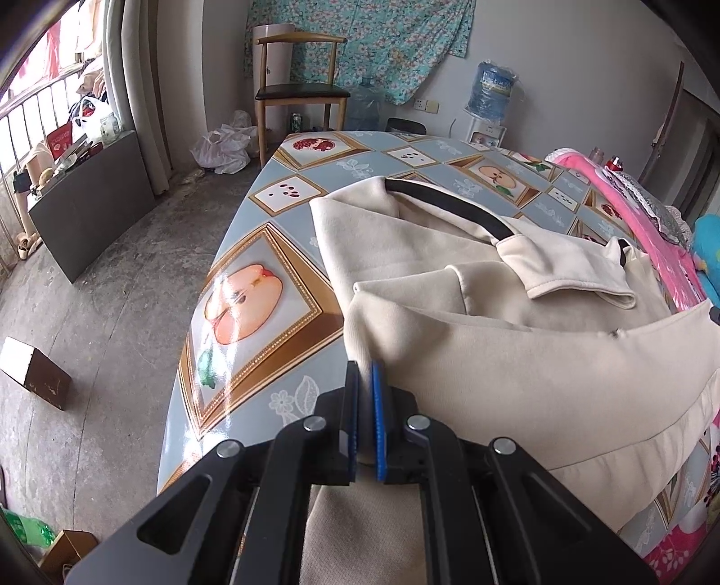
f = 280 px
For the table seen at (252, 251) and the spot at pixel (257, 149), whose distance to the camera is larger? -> the spot at pixel (257, 149)
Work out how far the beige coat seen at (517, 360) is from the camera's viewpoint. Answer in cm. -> 15.4cm
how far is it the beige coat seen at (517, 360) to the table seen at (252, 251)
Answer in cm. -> 21.5cm
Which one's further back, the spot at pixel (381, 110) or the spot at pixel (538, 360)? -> the spot at pixel (381, 110)
